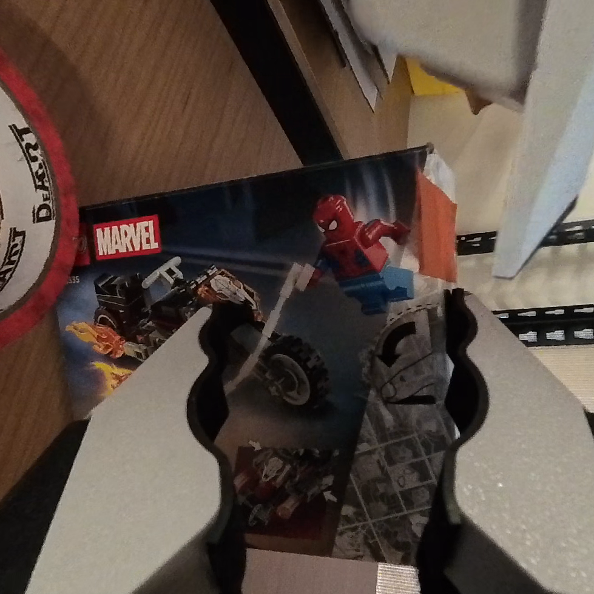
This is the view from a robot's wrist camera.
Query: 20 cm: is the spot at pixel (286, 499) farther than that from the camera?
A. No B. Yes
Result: A. No
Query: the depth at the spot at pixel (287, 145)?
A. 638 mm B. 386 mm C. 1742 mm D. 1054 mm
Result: B. 386 mm
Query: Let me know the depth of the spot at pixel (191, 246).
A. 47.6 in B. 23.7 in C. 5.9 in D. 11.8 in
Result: C. 5.9 in
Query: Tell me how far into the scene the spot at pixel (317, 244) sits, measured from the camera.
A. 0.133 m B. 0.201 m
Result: A. 0.133 m
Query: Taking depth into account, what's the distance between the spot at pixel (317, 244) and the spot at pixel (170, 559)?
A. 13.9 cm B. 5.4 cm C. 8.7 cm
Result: C. 8.7 cm
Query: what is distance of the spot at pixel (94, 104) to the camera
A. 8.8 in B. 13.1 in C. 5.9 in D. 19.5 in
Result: A. 8.8 in
